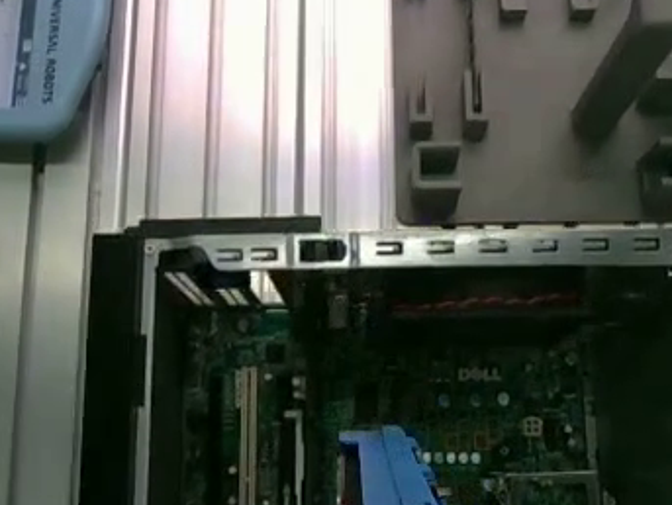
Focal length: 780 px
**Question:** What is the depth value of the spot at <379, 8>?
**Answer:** Depth: 22.1 in.

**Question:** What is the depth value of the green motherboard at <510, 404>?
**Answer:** Depth: 18.3 in.

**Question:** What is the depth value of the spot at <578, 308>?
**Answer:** Depth: 13.3 in.

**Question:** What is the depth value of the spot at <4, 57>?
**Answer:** Depth: 20.9 in.

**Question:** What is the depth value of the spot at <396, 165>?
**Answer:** Depth: 20.7 in.

